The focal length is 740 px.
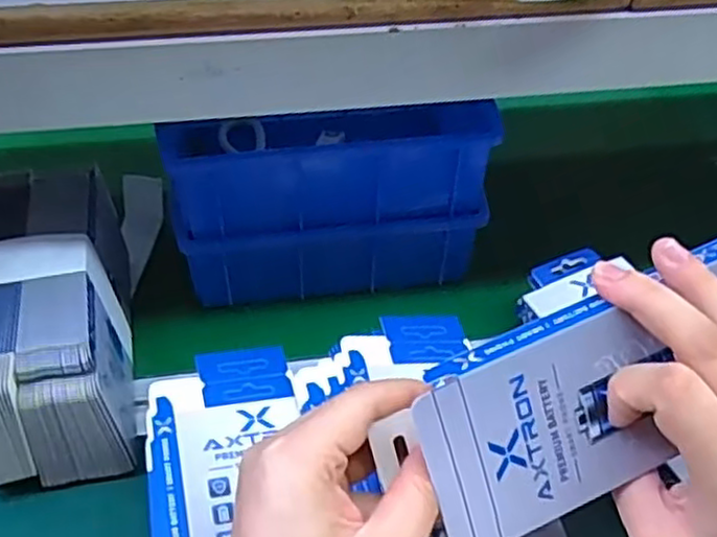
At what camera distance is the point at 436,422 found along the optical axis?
0.875 feet

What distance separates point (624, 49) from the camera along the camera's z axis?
0.344 meters

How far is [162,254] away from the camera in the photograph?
51.2 cm

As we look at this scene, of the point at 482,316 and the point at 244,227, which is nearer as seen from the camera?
the point at 244,227

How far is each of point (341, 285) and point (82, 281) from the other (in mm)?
174

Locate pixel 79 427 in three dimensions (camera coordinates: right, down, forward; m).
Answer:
(-0.137, 0.078, 0.361)

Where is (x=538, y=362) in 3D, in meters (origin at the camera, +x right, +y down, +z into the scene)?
(0.068, 0.035, 0.278)

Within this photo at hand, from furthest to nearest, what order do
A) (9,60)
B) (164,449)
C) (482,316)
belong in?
(482,316) → (164,449) → (9,60)

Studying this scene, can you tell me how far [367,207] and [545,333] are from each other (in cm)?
19.4

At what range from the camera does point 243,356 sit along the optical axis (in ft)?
1.335

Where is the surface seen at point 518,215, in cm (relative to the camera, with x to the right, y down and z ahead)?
(20.8, -6.9, 95.5)

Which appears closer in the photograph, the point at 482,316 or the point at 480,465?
the point at 480,465

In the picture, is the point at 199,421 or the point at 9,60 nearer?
the point at 9,60

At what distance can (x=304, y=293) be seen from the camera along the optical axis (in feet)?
1.601

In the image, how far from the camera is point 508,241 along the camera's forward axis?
965 millimetres

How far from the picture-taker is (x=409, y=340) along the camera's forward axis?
41.5 cm

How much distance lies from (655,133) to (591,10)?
1.939 feet

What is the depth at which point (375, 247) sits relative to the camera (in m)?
0.476

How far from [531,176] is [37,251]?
678mm

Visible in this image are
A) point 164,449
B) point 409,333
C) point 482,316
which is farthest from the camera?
point 482,316

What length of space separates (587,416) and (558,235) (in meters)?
0.687

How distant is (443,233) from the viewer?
0.475m
